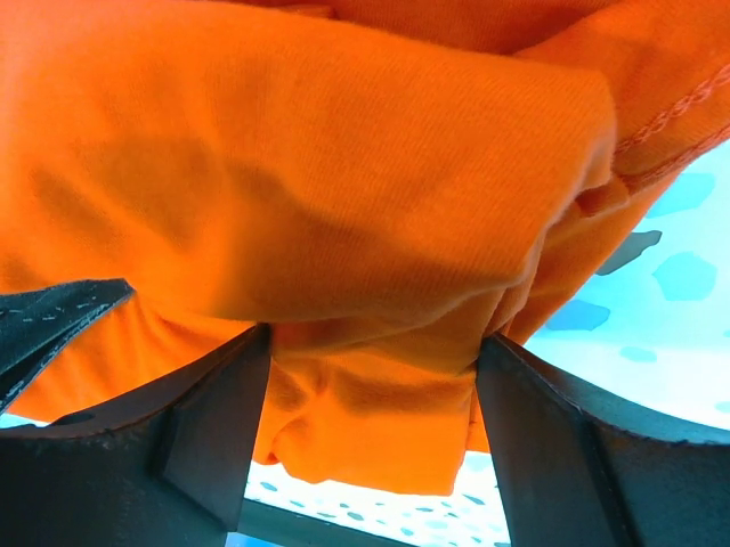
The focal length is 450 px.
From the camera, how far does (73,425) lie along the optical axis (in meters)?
0.066

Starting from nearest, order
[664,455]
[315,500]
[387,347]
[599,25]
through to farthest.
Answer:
[664,455]
[599,25]
[387,347]
[315,500]

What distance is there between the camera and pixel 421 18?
0.273 ft

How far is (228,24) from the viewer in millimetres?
77

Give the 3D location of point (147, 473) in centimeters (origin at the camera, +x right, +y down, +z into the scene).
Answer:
(-3.5, 3.0, 6.9)

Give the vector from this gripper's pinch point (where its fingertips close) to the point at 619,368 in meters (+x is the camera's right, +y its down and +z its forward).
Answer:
(0.084, 0.012, 0.000)

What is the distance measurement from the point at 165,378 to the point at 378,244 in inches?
2.12

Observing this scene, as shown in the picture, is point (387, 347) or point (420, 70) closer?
point (420, 70)

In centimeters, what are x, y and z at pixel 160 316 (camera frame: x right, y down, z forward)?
(-6.8, 1.1, 14.3)

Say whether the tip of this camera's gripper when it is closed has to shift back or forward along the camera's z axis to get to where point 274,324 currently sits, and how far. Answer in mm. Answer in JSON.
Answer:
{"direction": "back", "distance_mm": 19}

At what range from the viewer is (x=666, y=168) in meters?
0.086

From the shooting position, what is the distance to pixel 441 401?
0.138 metres

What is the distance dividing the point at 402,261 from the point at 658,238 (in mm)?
68

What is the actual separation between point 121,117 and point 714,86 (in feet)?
0.356

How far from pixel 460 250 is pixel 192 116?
58 millimetres

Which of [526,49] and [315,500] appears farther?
[315,500]

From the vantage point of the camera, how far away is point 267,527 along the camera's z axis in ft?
1.384

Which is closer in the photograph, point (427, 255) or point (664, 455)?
point (664, 455)

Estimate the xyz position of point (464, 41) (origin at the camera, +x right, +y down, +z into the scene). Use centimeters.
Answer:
(1.7, -4.5, 8.3)

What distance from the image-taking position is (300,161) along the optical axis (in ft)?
0.285

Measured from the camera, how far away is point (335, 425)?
153mm

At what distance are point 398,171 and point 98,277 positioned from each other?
0.089 m

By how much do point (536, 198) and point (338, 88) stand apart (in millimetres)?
40

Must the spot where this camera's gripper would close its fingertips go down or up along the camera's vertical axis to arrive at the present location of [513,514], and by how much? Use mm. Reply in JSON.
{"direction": "down", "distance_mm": 38}

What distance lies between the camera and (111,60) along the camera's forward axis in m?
0.082

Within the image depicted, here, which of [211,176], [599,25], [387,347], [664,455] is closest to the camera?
[664,455]

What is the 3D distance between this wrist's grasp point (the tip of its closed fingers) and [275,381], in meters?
0.035
